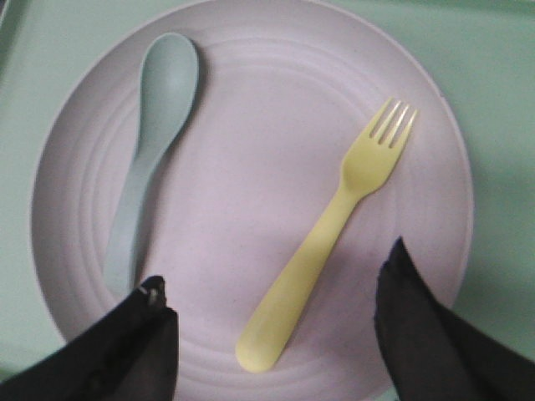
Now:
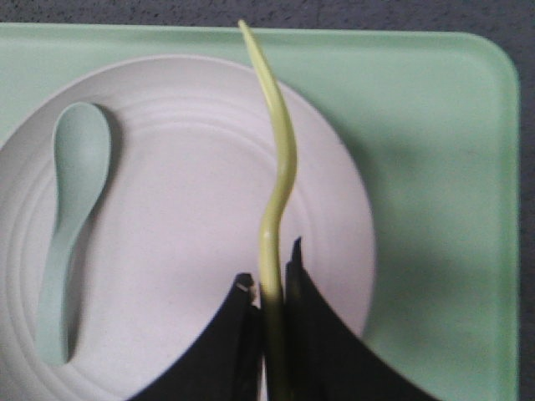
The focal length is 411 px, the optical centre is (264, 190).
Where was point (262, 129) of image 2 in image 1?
[354, 80]
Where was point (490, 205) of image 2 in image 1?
out of view
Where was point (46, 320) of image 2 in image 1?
[118, 244]
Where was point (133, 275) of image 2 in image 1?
[205, 213]
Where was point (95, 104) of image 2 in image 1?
[187, 37]
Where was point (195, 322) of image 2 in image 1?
[264, 268]
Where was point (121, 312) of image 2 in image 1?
[190, 249]
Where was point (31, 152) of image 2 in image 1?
[118, 78]
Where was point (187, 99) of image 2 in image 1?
[278, 43]
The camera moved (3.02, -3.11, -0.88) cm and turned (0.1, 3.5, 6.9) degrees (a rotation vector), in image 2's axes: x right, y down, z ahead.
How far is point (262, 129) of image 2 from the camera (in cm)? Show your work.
Same point in image 1: (354, 80)
Lens distortion: small
Corrected for the turn = (354, 80) rotated by (-0.1, -3.5, -6.9) degrees = (314, 73)
Shift in y = 73 − 129 = -56 px
Pixels from centre = 73 − 190 = -117 px
Depth = (focal length × move down − pixels from centre × move ahead) ÷ shift = (411 × (-3.11) − (-117) × (-0.88)) ÷ (-56) = (-1278.21 − 102.96) ÷ (-56) = -1381.17 ÷ (-56) = 24.7 cm
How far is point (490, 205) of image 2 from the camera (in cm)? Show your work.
Same point in image 1: out of view, so can't triangulate
Estimated depth ≈ 23.5 cm
